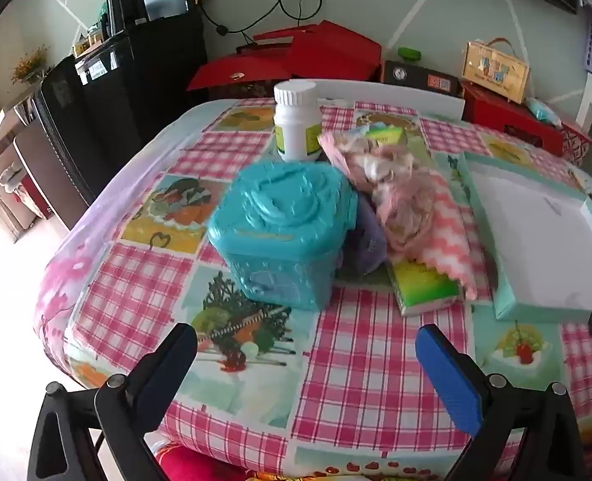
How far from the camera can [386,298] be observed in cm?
19.4

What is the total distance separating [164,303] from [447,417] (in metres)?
0.24

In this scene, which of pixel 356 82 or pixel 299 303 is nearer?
pixel 299 303

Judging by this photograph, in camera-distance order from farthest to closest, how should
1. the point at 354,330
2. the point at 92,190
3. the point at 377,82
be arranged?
the point at 92,190, the point at 377,82, the point at 354,330

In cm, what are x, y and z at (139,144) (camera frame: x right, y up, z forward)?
(-49.7, 30.8, 67.3)

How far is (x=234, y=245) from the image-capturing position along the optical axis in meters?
0.14

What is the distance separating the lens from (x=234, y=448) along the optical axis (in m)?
0.13

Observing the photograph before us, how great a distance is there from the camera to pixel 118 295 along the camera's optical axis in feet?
0.69

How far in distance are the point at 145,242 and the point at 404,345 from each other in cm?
26.8

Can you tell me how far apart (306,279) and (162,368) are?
0.10 m

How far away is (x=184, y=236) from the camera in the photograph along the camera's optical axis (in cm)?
25.0

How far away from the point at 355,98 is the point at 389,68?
106 millimetres

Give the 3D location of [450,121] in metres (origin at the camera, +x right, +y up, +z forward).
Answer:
(0.300, 0.238, 0.404)

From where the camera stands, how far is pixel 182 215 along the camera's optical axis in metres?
0.27

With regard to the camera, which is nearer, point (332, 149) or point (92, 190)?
point (332, 149)

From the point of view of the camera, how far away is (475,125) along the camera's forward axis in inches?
15.76

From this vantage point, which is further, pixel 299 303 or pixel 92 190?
pixel 92 190

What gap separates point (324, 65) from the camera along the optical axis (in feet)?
1.58

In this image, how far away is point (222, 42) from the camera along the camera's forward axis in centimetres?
69.0

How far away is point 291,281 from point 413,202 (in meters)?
0.10

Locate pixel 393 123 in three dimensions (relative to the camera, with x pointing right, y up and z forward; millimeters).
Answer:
(166, 205, 393)

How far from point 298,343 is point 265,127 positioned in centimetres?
34.8

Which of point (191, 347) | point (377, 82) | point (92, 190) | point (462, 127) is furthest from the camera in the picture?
point (92, 190)
